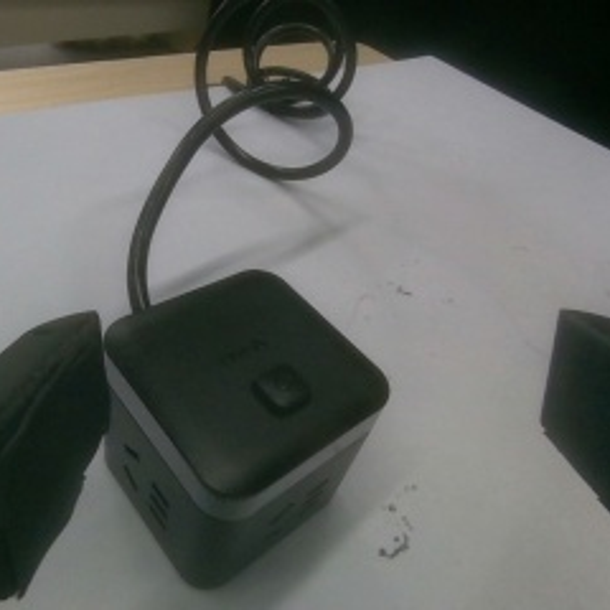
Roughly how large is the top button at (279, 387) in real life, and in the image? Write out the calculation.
Physical size ~ 1.2 cm
Edges: (268, 371), (295, 411)
Apparent size = sqrt((295 - 268)**2 + (411 - 371)**2) = 48 px
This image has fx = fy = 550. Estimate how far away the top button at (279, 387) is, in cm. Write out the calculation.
Distance = focal length * physical size / apparent size = 550 * 1.2 / 48 = 13.8 cm
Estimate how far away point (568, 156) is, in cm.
43.5
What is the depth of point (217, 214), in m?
0.284
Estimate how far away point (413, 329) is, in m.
0.252
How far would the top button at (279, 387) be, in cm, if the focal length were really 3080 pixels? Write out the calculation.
Distance = focal length * physical size / apparent size = 3080 * 1.2 / 48 = 77.0 cm
